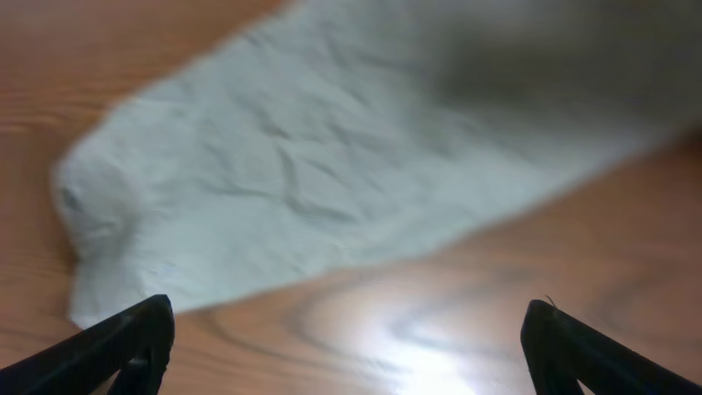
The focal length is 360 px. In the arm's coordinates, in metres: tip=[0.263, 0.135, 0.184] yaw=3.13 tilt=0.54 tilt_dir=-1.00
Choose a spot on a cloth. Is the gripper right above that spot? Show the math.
Cloth: pixel (384, 121)
Where the gripper would land: (426, 244)
Offset right in the picture ≈ -0.034 m
Offset up in the picture ≈ 0.100 m
Picture right, in the arm's axes = (cos(yaw), sin(yaw)) = (cos(3.13), sin(3.13)) = (-1.000, 0.012)
Picture up, in the arm's axes = (-sin(yaw), cos(yaw)) = (-0.012, -1.000)
Move = offset right · picture right + offset up · picture up = -0.034 · (-1.000, 0.012) + 0.100 · (-0.012, -1.000) = (0.033, -0.100) m
New position = tip + move = (0.263, 0.135) + (0.033, -0.100) = (0.296, 0.035) m
Distance to move = √(0.033² + (-0.100)²) = 0.105 m
Lined up (within 0.02 m)? 0.105 ≥ 0.02, so no
